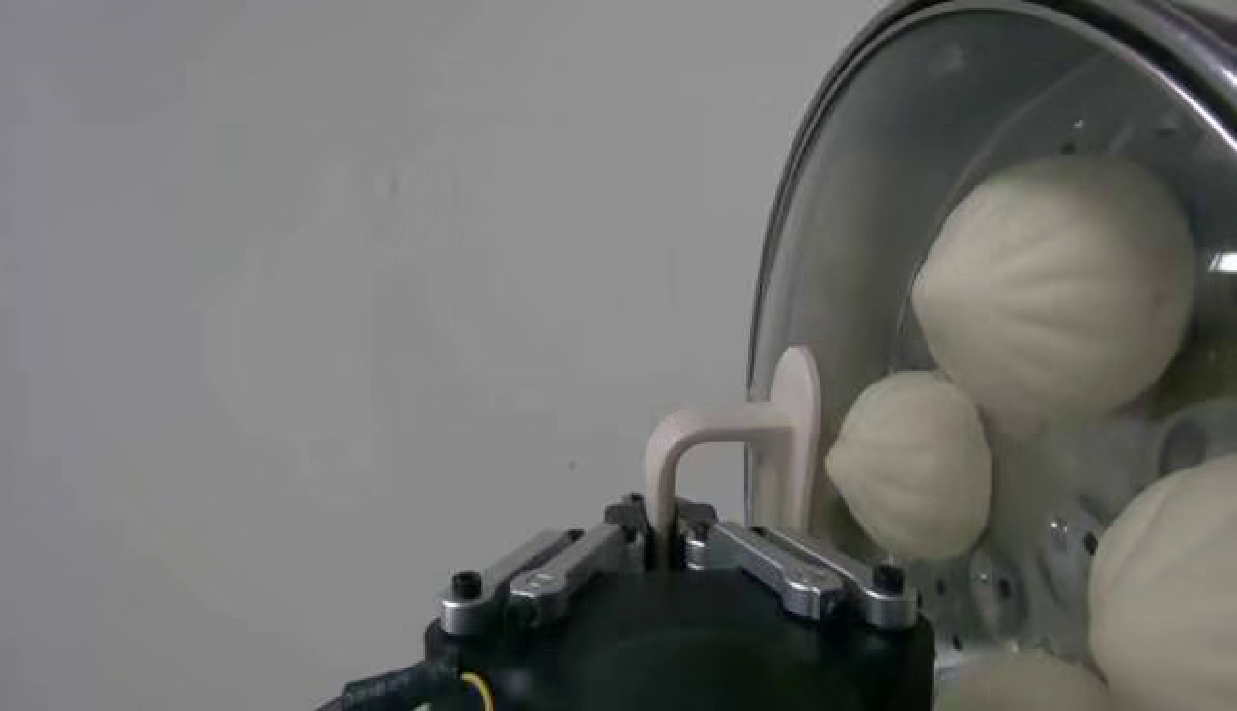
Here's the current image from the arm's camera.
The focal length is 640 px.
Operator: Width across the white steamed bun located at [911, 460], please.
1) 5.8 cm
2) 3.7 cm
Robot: 1
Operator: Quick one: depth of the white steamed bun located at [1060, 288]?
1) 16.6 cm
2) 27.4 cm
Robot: 1
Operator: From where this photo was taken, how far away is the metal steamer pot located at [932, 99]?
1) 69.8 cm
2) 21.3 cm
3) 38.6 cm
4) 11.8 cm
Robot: 2
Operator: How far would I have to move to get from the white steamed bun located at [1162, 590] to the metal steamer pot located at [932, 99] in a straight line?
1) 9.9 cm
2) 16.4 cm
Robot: 2
